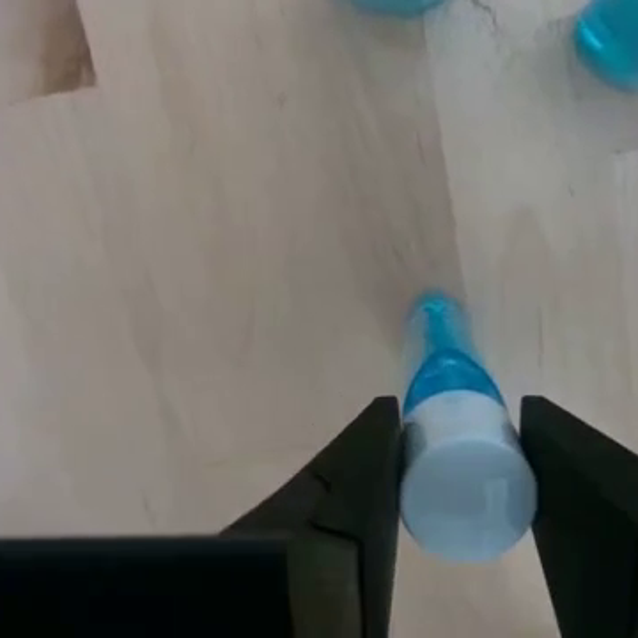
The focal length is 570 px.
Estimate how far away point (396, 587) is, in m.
0.210
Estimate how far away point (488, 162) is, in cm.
17.0
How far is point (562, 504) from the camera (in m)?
0.080
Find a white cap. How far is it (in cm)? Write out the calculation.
Position in the image: (468, 497)
Edge pixels: (468, 392), (468, 560)
Span in the image = 560 - 392 = 168 px
Actual span: about 2.7 cm
Distance = focal length * actual span / span in the image = 570 * 2.7 / 168 = 9.2 cm
